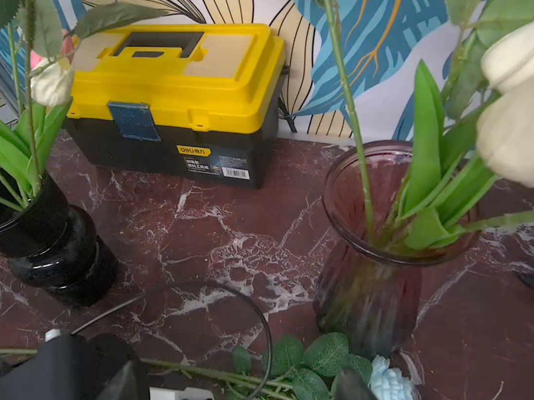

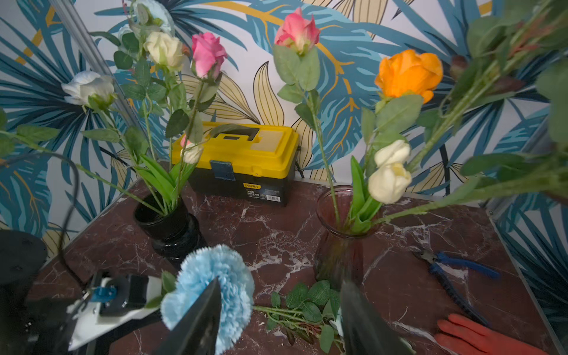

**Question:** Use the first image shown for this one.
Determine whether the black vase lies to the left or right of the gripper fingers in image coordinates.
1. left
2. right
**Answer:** 1.

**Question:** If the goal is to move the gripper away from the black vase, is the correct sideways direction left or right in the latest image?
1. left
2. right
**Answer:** 2.

